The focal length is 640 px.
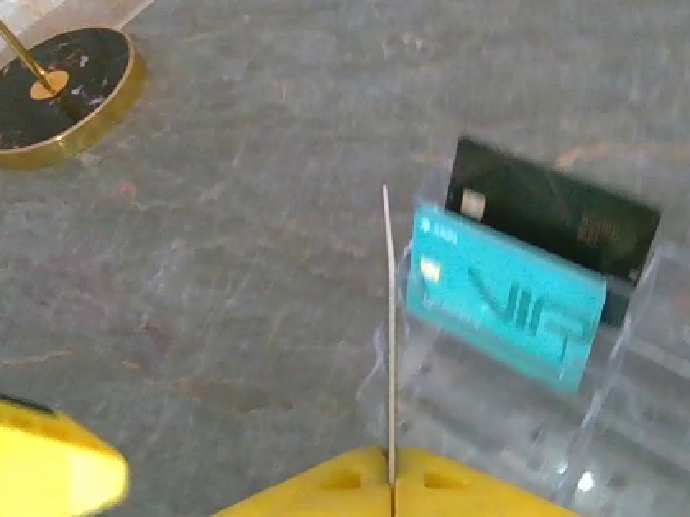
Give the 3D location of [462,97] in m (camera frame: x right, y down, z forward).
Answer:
(0.082, -0.112, 0.437)

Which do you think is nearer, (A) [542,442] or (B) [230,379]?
(A) [542,442]

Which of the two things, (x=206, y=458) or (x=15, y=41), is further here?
(x=15, y=41)

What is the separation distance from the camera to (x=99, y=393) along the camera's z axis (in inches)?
15.42

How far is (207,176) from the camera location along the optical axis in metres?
0.468

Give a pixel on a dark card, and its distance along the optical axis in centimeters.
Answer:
[556, 225], 24.9 centimeters

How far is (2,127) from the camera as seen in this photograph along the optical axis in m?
0.542

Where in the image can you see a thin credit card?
[393,347]

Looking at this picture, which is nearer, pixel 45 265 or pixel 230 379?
pixel 230 379

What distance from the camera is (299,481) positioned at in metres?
0.082

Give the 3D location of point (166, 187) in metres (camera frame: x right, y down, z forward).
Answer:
(-0.128, -0.051, 0.474)

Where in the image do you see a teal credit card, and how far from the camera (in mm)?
[506, 299], 261 mm

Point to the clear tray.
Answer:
(687, 425)

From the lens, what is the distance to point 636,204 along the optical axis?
22.4cm

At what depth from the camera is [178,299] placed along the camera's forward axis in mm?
413

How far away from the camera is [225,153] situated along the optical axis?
47.6 centimetres

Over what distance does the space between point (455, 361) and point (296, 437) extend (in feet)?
0.300

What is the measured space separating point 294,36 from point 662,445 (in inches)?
16.22

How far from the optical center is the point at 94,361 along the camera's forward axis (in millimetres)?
405

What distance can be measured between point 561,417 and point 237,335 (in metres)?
0.188

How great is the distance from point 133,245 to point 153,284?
0.135ft
